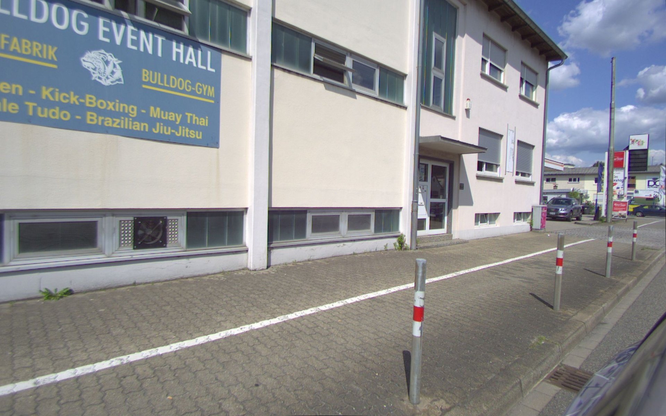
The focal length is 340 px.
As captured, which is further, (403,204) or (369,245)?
(403,204)

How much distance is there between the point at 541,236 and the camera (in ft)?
40.5

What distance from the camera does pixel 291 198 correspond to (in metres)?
6.41

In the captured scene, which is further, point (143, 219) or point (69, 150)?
point (143, 219)

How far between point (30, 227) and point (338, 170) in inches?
193

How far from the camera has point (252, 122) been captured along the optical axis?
225 inches

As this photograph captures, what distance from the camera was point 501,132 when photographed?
1237 cm

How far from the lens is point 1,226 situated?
391 centimetres

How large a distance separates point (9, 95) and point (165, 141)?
1.67 m

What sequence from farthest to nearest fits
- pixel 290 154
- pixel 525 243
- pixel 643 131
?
1. pixel 643 131
2. pixel 525 243
3. pixel 290 154

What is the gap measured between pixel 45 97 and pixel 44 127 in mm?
328

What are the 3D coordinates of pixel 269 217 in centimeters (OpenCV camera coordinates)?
(-105, 23, 616)

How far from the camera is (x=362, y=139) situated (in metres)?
7.56

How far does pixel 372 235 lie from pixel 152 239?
180 inches

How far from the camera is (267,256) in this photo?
6.08 meters

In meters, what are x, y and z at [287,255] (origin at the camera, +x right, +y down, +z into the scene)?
(-0.77, 0.91, 6.36)

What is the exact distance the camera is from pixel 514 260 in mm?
7618

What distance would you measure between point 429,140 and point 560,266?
3.86 meters

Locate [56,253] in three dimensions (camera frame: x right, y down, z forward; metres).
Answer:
(-3.33, 0.58, 4.21)

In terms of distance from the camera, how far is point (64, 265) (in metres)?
4.19

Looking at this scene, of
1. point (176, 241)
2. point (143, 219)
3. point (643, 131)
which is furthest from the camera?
point (643, 131)

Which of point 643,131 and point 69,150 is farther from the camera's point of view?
point 643,131

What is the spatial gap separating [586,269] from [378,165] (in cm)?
464
